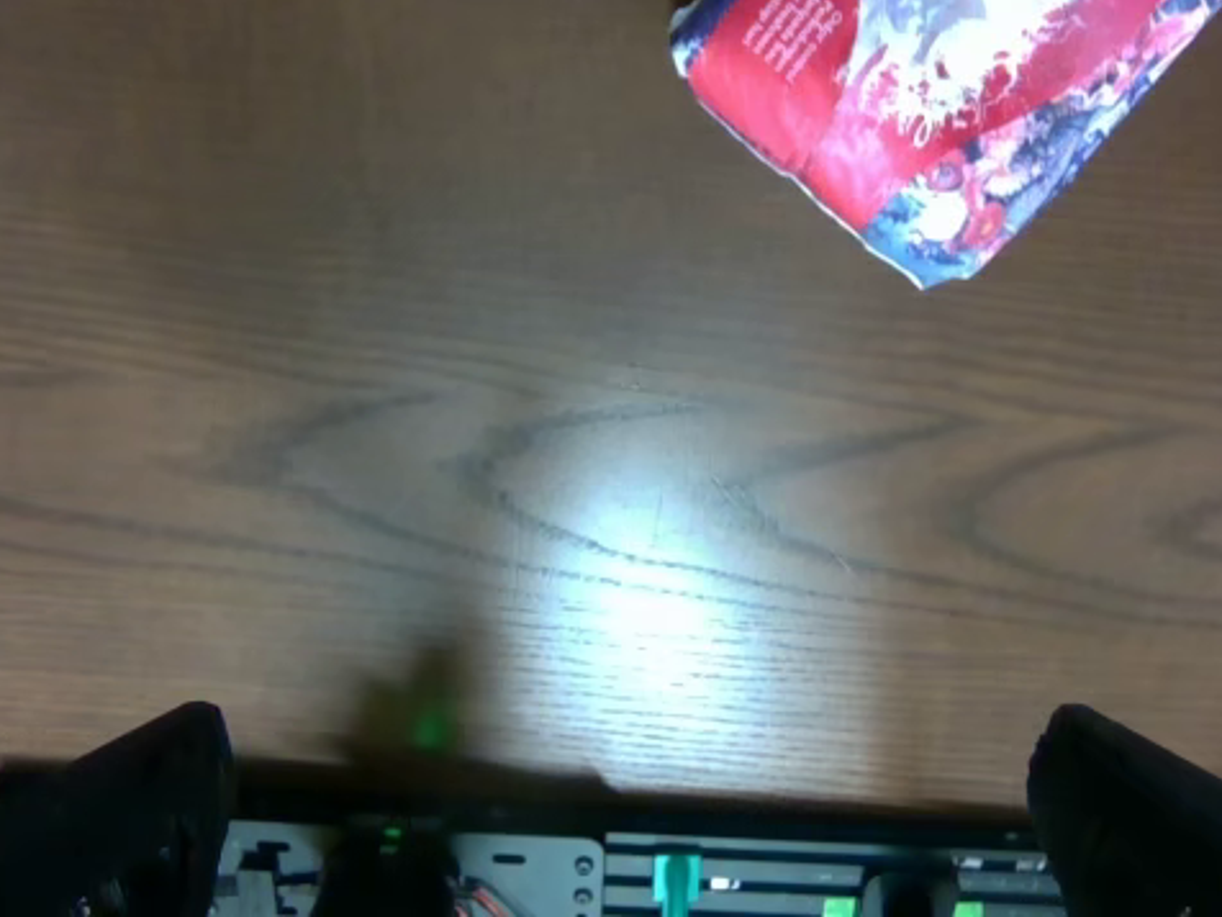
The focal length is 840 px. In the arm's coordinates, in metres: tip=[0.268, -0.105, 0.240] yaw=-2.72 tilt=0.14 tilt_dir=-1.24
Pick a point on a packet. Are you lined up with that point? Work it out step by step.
Packet: pixel (933, 104)
Where the gripper would land: (617, 342)
Offset right in the image ~ 0.094 m
Offset up in the image ~ 0.085 m
Image right, in the arm's axes = (cos(yaw), sin(yaw)) = (cos(-2.72), sin(-2.72)) = (-0.912, -0.409)
Image up, in the arm's axes = (-sin(yaw), cos(yaw)) = (0.409, -0.912)
Move = offset right * image right + offset up * image up = 0.094 * (-0.912, -0.409) + 0.085 * (0.409, -0.912) = (-0.051, -0.116) m
New position = tip + move = (0.268, -0.105) + (-0.051, -0.116) = (0.217, -0.221) m
Length of the move = sqrt((-0.051)**2 + (-0.116)**2) = 0.127 m
Lined up (within 0.02 m)? 0.127 >= 0.02, so no
